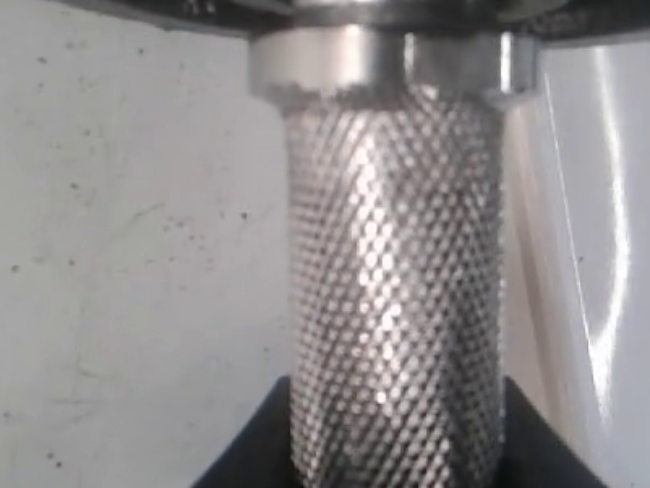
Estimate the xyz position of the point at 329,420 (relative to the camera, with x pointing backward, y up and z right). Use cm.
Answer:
(-8.5, -1.9, 0.1)

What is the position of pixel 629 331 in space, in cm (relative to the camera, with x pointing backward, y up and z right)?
(-21.2, -2.4, 8.2)

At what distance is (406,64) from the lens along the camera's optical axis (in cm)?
7.7

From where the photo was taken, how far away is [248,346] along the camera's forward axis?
0.481ft

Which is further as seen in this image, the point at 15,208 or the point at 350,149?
the point at 15,208

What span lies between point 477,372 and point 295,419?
0.021 m

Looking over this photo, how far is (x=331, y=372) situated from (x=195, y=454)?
6.7cm

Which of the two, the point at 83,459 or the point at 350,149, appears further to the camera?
the point at 83,459

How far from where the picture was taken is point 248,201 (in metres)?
0.146

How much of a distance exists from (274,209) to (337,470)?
0.235ft

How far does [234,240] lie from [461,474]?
72 millimetres

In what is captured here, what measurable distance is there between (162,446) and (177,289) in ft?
0.087

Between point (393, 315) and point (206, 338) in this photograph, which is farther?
point (206, 338)

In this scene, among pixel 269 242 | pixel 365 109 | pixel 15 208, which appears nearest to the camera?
pixel 365 109

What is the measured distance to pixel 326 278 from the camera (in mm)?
84

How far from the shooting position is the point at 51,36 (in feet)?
0.415

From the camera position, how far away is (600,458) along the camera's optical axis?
0.208 meters

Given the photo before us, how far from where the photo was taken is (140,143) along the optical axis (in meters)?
0.134

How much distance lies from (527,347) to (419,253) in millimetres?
120

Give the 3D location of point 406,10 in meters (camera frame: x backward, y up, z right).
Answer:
(-0.075, 0.022, 0.008)

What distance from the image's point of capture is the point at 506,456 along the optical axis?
88mm

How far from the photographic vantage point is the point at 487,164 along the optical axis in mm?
83

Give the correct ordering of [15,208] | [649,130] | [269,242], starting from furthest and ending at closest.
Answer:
[649,130] > [269,242] > [15,208]
